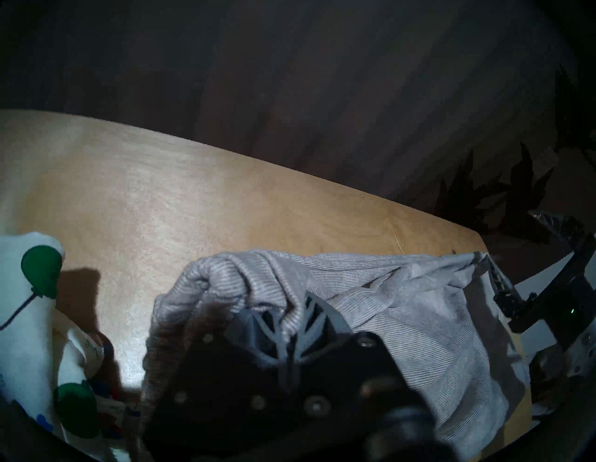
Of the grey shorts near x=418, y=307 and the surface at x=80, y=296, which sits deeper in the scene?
The grey shorts near x=418, y=307 is more distant.
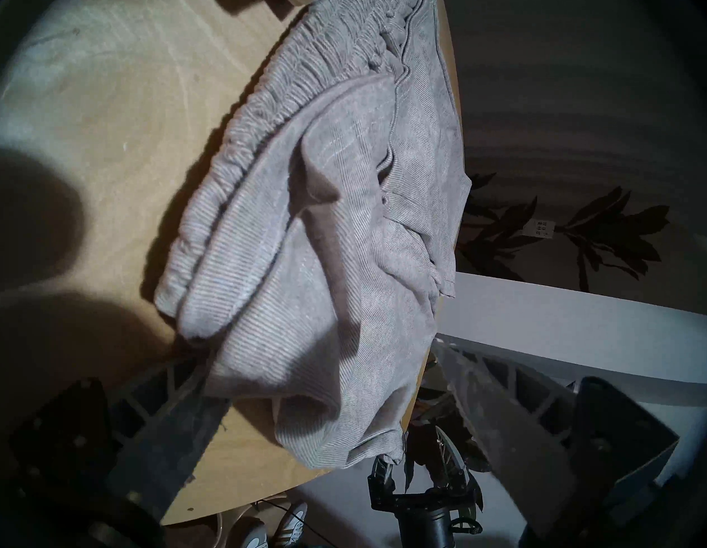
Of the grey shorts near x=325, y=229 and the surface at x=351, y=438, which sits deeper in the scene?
The surface at x=351, y=438 is more distant.
